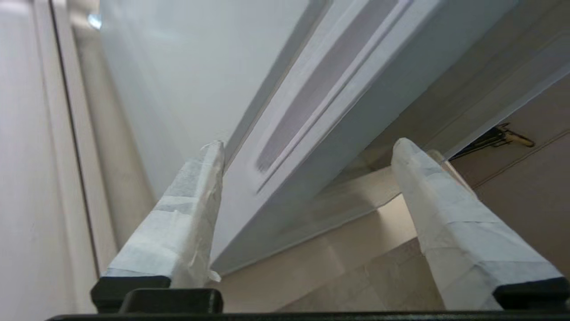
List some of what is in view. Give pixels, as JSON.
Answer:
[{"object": "mini fridge", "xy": [155, 80]}]

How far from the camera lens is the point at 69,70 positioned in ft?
1.238

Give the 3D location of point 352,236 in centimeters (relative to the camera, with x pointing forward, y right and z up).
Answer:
(47.0, 10.7, -11.9)

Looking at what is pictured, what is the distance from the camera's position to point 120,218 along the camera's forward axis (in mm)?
297

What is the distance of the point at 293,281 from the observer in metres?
0.363

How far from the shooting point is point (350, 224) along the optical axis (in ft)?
1.592

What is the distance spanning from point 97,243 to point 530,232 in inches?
79.52

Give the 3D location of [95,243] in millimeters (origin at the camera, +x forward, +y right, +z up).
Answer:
(260, -173, -72)

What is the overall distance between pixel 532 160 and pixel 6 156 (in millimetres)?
2042

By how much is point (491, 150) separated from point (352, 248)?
166.9 cm

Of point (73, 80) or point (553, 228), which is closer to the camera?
point (73, 80)

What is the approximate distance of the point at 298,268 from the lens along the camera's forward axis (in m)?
0.379

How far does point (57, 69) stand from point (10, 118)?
92 mm

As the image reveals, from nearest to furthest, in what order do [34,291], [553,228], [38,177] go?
1. [34,291]
2. [38,177]
3. [553,228]

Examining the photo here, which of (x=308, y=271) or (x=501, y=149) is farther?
(x=501, y=149)

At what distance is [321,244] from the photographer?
424 mm

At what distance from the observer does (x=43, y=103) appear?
33.9 cm

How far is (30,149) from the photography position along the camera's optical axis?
29.9 centimetres
